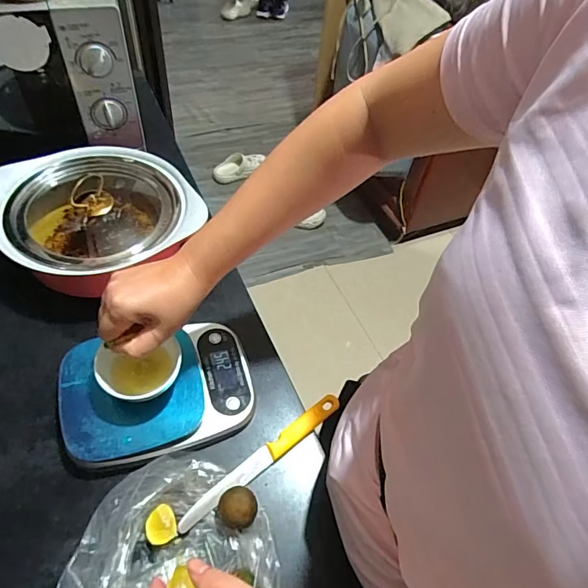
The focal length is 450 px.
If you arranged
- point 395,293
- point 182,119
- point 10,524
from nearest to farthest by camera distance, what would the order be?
point 10,524
point 395,293
point 182,119

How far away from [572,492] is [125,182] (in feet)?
2.172

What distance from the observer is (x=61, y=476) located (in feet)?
1.483

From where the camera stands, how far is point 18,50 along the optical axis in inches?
21.68

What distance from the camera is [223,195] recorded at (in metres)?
1.991

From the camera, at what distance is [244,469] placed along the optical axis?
1.523 ft

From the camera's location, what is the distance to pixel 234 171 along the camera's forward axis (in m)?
2.027

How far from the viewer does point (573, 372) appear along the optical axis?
17.3 centimetres

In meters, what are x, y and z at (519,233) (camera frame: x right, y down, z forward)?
(0.106, -0.028, 0.209)

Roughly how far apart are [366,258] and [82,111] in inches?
52.01

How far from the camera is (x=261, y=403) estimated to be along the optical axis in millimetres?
518

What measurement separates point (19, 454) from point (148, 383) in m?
0.146

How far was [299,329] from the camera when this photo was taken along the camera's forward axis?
150.9 cm

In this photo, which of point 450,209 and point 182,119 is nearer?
point 450,209

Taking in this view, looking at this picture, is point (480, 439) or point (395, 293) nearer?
point (480, 439)

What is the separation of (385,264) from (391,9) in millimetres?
867

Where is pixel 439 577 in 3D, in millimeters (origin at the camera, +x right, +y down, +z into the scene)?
(79, 153, 241)

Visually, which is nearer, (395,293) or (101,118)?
(101,118)

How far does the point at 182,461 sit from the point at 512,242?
387 millimetres

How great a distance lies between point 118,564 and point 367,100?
0.459 metres

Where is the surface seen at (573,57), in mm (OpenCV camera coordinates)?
(131, -111, 210)

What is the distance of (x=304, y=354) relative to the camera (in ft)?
4.641

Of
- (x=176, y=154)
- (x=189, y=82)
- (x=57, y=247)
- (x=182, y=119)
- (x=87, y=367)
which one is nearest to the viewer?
(x=87, y=367)
